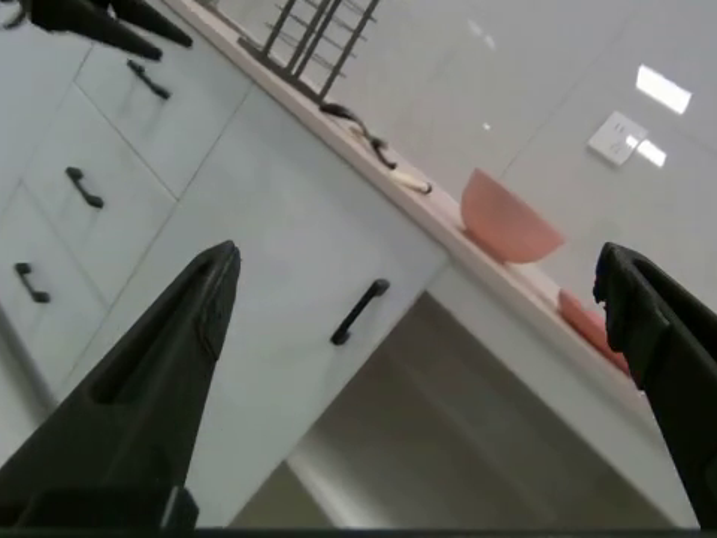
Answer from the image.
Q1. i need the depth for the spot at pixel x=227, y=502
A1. 68.1 centimeters

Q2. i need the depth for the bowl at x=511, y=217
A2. 53.8 centimeters

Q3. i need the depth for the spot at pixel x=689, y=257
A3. 91.3 centimeters

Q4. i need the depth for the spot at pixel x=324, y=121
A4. 62.6 centimeters

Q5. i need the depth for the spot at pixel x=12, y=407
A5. 91.5 centimeters

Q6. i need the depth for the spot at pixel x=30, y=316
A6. 96.5 centimeters

